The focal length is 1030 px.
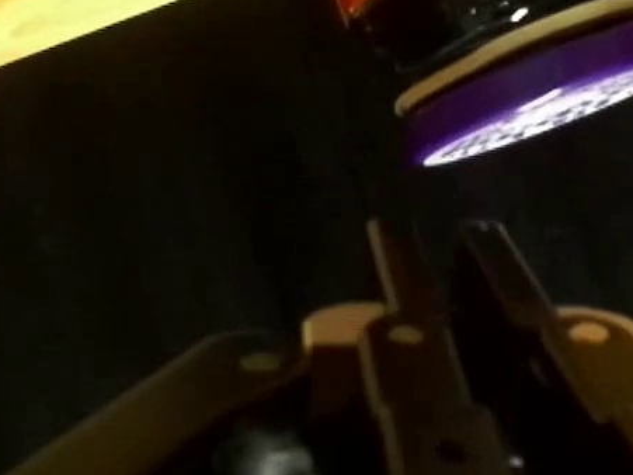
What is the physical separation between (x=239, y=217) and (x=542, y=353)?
747 mm

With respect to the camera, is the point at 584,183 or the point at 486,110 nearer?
the point at 486,110

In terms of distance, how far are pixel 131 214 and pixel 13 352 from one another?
0.500ft

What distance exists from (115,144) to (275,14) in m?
0.18

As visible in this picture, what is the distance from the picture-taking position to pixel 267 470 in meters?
0.12

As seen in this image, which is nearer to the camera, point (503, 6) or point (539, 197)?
point (503, 6)

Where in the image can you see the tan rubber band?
(569, 23)

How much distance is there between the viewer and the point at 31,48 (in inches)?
18.56

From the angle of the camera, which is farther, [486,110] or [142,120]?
[142,120]

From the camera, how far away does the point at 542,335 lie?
136mm

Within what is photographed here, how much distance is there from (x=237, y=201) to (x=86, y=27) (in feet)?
1.35

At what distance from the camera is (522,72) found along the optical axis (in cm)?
21.1

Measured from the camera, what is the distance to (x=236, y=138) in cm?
87.9

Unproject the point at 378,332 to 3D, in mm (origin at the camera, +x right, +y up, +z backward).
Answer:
(8, -12, -131)

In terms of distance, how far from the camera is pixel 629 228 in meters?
0.84

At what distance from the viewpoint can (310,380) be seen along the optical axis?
0.12 meters

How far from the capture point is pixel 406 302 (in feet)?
0.47

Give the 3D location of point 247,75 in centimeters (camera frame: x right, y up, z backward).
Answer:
(-6.0, 14.1, -88.2)
